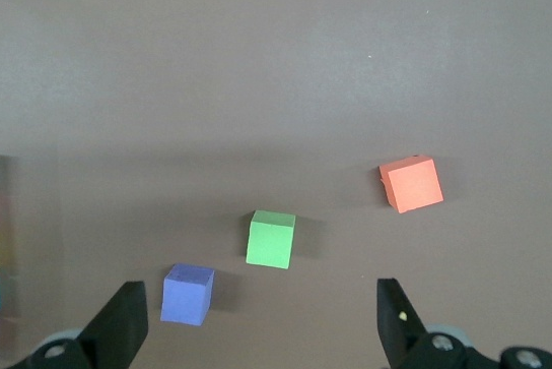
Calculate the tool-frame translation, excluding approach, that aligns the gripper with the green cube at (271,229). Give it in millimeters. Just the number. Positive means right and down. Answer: [-9, 100]
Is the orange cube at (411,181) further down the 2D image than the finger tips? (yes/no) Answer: No.
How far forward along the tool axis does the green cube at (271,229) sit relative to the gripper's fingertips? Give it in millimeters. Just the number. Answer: 358
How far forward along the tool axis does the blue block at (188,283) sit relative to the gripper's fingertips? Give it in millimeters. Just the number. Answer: 363
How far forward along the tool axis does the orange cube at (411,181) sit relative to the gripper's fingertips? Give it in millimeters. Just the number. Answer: 349
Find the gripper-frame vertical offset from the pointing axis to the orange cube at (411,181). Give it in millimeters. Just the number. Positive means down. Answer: 33
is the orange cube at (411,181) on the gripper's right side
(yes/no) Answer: Yes.
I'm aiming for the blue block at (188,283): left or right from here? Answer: left
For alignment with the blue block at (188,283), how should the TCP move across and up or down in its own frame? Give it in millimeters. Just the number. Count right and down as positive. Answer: [-125, 179]
